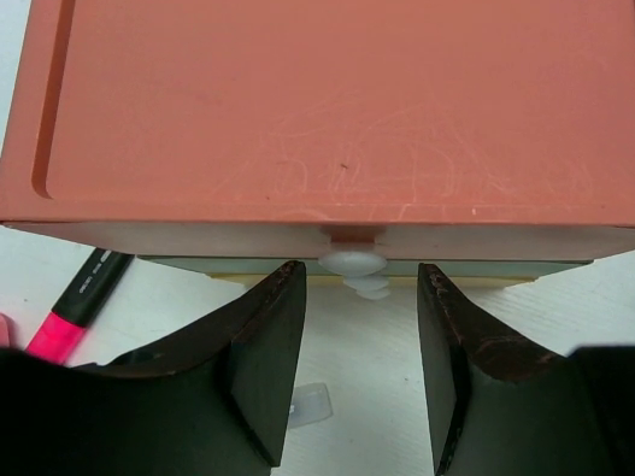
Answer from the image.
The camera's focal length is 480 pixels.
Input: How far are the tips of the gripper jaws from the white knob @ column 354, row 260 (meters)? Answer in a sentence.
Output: The gap between the jaw tips and the white knob @ column 354, row 260 is about 0.006 m.
